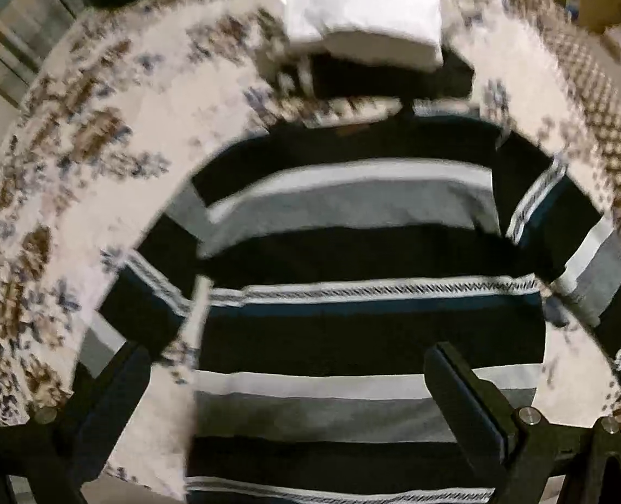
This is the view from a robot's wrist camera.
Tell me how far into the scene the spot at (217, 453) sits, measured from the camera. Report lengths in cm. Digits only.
36.9

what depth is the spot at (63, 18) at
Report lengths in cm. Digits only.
97.6

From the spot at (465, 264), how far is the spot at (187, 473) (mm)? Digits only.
457

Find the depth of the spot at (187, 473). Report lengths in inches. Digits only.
14.6

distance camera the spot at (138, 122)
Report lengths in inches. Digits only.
21.7

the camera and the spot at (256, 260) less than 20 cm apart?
No.

